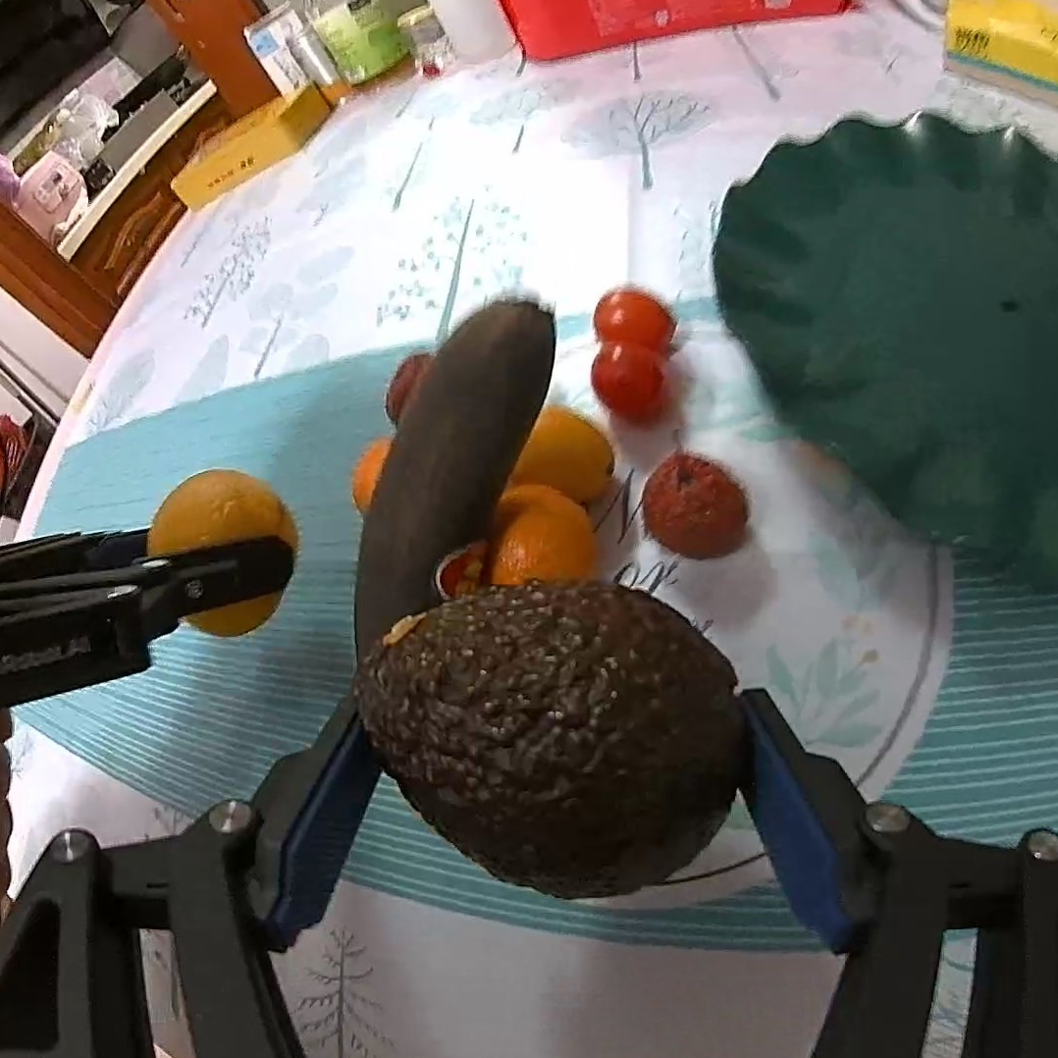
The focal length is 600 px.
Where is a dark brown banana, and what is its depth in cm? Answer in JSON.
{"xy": [455, 449], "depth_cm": 13.9}
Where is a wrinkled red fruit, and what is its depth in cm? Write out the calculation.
Position in the image: (695, 505)
Edges: (642, 487), (749, 527)
Span in the image = sqrt((749 - 642)^2 + (527 - 487)^2) = 114 px
Real span: about 3.3 cm
Depth = focal length * real span / span in the image = 600 * 3.3 / 114 = 17.4 cm
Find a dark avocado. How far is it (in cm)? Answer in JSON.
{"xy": [559, 734], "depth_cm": 8.2}
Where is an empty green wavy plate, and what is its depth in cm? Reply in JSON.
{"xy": [995, 333], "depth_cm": 16.8}
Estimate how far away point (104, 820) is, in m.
0.218
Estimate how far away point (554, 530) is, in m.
0.165
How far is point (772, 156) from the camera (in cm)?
21.2
